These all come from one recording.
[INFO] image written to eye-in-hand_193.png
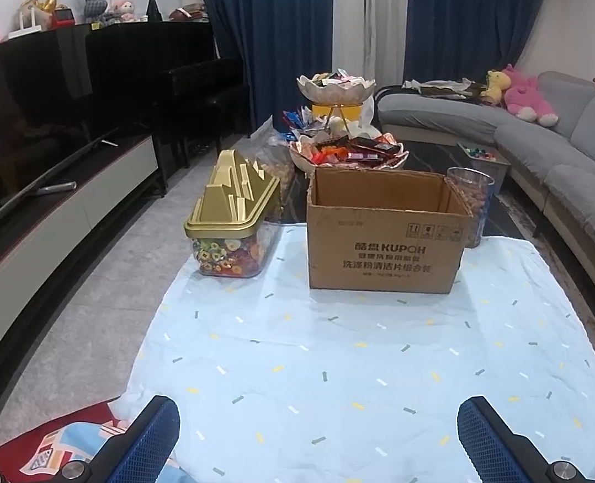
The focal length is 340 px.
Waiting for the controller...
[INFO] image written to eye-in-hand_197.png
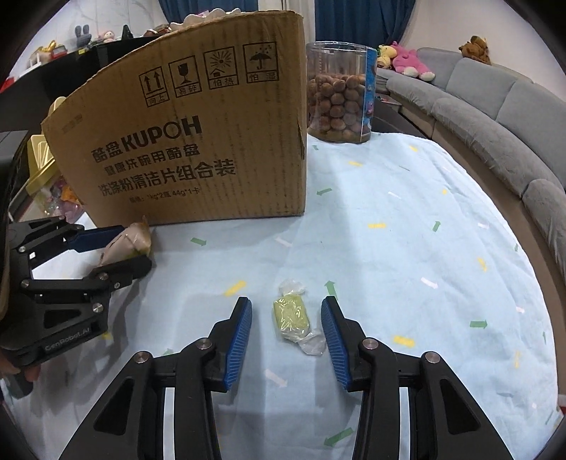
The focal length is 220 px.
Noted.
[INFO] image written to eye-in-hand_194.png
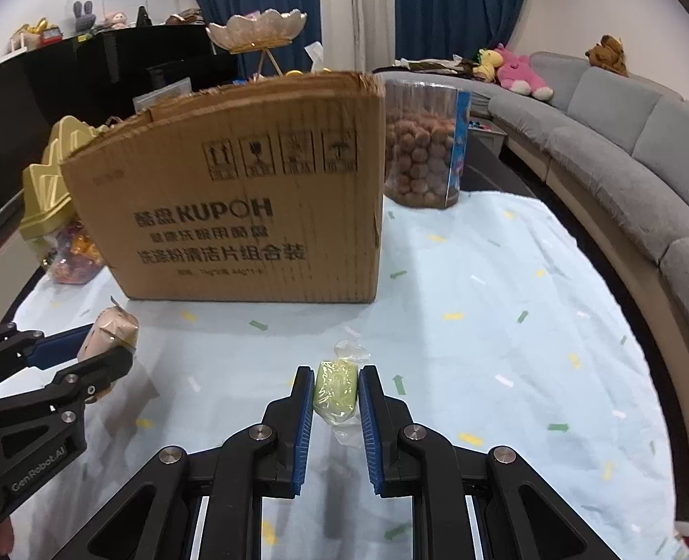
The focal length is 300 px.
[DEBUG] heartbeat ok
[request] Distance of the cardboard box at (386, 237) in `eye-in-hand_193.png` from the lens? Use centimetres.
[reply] 46.5cm
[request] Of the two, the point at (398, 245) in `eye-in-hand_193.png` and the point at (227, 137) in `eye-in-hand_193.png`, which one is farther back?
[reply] The point at (227, 137) in `eye-in-hand_193.png`
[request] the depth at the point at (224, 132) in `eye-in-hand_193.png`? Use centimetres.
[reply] 240.8cm
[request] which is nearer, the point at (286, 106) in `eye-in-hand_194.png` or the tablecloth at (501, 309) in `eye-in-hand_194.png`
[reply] The point at (286, 106) in `eye-in-hand_194.png`
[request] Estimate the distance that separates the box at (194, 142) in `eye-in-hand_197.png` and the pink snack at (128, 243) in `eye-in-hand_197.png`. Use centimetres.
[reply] 9.2cm
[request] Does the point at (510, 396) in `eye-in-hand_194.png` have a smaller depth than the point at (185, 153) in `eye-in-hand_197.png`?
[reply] No
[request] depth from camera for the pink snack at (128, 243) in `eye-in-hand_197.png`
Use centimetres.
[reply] 13.7cm
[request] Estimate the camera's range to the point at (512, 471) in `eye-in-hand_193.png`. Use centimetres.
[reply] 5.7cm
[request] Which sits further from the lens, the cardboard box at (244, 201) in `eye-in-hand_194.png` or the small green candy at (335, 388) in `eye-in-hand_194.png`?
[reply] The cardboard box
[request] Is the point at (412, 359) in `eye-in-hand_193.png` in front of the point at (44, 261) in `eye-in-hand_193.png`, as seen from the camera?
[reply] Yes
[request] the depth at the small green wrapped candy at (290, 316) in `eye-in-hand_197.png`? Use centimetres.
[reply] 11.9cm
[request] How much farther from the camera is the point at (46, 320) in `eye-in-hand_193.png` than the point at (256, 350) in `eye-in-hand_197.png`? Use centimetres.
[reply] 97.5cm
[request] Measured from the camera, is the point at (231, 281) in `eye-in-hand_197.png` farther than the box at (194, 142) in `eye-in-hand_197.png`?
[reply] Yes
